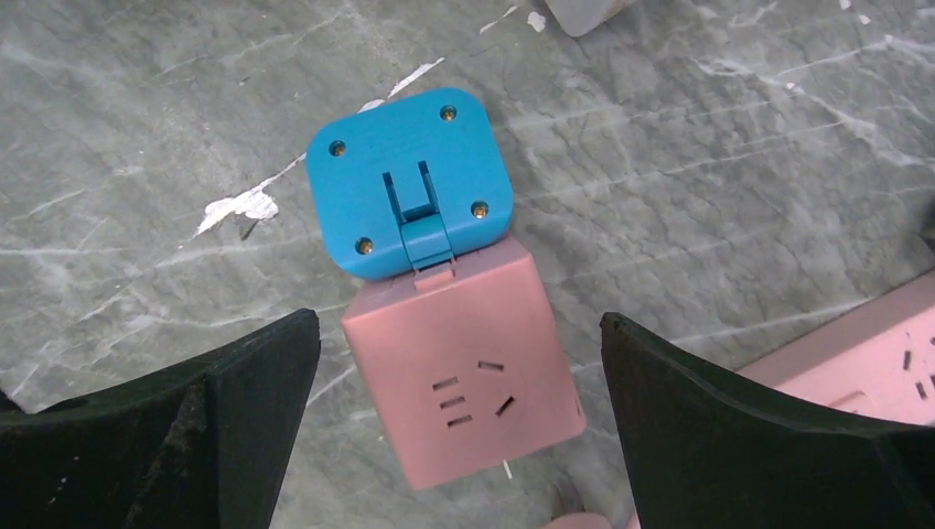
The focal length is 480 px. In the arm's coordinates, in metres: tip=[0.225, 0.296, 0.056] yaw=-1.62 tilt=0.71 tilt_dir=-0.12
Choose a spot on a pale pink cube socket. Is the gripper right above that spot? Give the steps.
Pale pink cube socket: pixel (463, 376)
Spot straight below the gripper: (457, 322)
Gap right in the image ≈ 0.001 m
Gap up in the image ≈ -0.012 m
Image right, in the arm's axes = (cos(yaw), sin(yaw)) = (cos(-1.62), sin(-1.62)) = (-0.049, -0.999)
Image up, in the arm's axes = (-sin(yaw), cos(yaw)) = (0.999, -0.049)
Move = gap right × image right + gap up × image up = 0.001 × (-0.049, -0.999) + (-0.012) × (0.999, -0.049) = (-0.012, 0.000) m
New position = tip + move = (0.225, 0.296) + (-0.012, 0.000) = (0.213, 0.296) m
Distance to move = √((-0.012)² + 0.000²) = 0.012 m
Lined up (within 0.02 m)? 0.012 < 0.02, so yes
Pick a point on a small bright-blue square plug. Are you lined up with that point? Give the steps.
Small bright-blue square plug: pixel (409, 182)
Spot straight below the gripper: (457, 322)
Gap right in the image ≈ -0.015 m
Gap up in the image ≈ 0.043 m
Image right, in the arm's axes = (cos(yaw), sin(yaw)) = (cos(-1.62), sin(-1.62)) = (-0.049, -0.999)
Image up, in the arm's axes = (-sin(yaw), cos(yaw)) = (0.999, -0.049)
Move = gap right × image right + gap up × image up = -0.015 × (-0.049, -0.999) + 0.043 × (0.999, -0.049) = (0.044, 0.013) m
New position = tip + move = (0.225, 0.296) + (0.044, 0.013) = (0.269, 0.309) m
Distance to move = √(0.044² + 0.013²) = 0.046 m
Lined up (within 0.02 m)? 0.046 ≥ 0.02, so no
